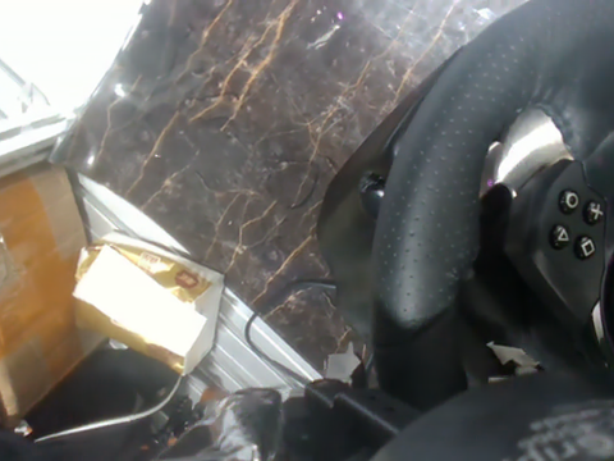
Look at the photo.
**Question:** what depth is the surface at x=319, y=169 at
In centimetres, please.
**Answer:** The depth is 45.5 cm.

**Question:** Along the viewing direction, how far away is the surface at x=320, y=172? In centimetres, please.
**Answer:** Roughly 45.6 cm from the viewpoint.

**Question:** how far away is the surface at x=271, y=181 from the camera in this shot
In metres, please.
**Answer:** Estimated at 0.474 m.

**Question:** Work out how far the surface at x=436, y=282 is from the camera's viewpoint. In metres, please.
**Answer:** 0.131 m.

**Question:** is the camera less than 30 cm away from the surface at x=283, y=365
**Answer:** No.

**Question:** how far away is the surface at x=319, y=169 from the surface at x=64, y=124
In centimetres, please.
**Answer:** Approximately 22.2 cm.

